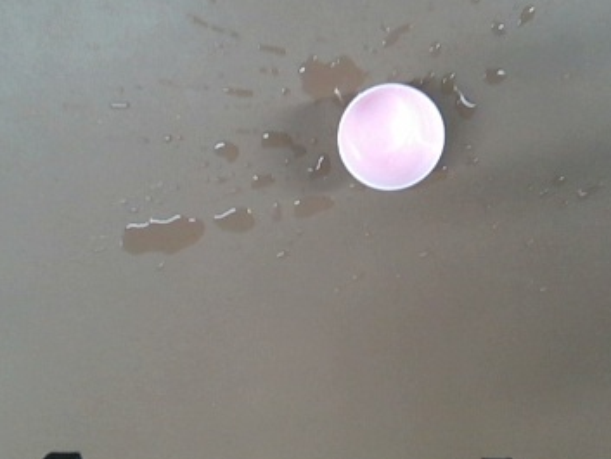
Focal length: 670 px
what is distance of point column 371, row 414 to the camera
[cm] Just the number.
64.7
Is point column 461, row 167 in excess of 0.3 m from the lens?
yes
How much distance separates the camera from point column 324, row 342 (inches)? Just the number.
24.6
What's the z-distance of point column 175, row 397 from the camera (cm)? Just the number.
64.1
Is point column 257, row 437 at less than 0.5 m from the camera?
no
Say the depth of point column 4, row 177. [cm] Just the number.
57.9
